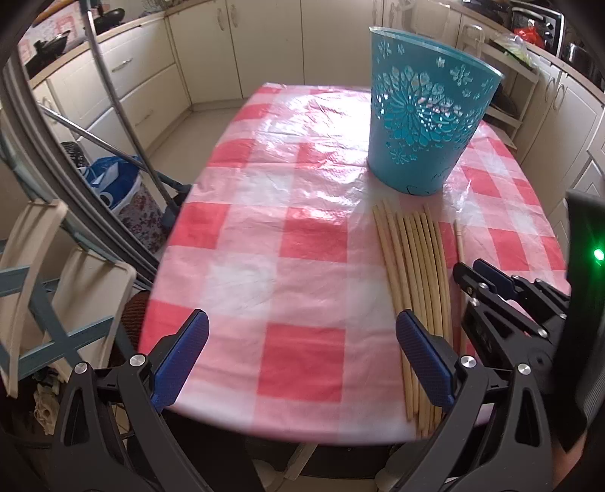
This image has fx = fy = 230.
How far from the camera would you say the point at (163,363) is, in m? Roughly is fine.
About 0.07m

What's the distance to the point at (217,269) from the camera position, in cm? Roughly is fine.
About 19cm

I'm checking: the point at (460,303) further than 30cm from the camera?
No

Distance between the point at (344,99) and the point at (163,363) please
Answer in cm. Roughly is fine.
About 43cm

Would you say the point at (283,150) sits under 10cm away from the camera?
No

